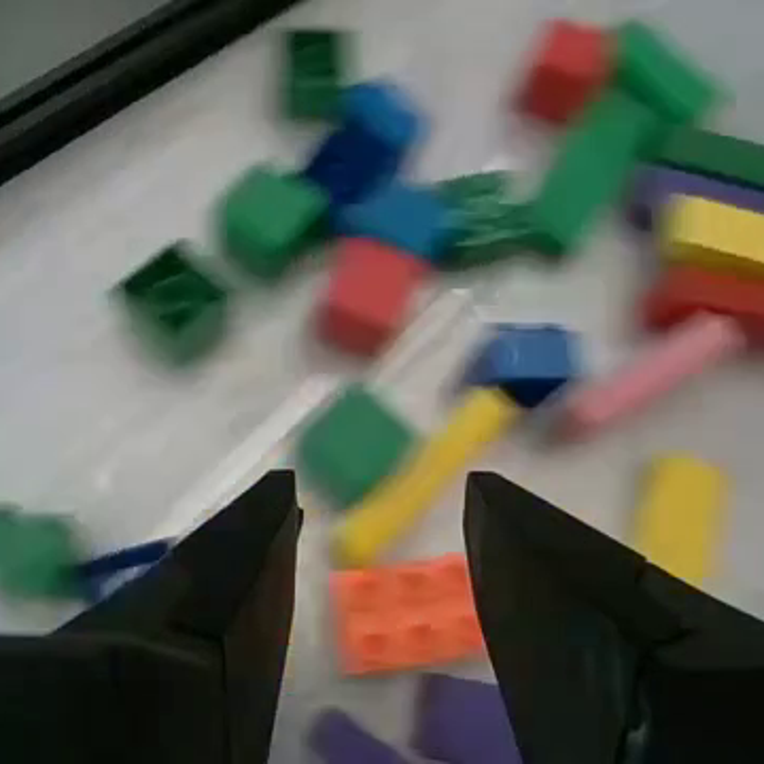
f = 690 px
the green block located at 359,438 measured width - 3.5 cm.
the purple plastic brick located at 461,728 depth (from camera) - 21.3 cm.
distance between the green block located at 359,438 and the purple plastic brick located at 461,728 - 9.6 cm.
